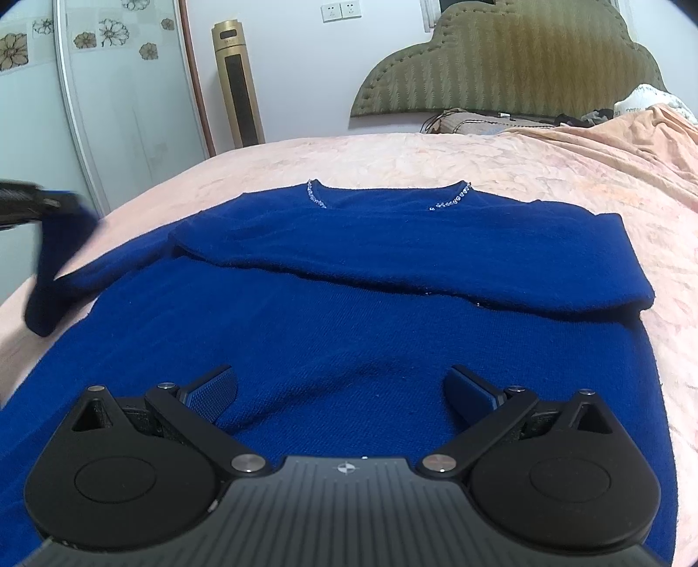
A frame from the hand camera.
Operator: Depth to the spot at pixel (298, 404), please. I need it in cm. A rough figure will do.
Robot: 14 centimeters
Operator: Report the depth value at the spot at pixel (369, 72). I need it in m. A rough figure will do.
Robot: 1.21 meters
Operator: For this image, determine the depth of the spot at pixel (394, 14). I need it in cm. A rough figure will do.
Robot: 104 centimeters
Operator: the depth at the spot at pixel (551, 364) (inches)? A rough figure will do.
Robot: 5 inches
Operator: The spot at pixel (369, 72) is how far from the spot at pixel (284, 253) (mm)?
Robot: 1360 millimeters
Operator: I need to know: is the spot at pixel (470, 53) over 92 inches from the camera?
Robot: no
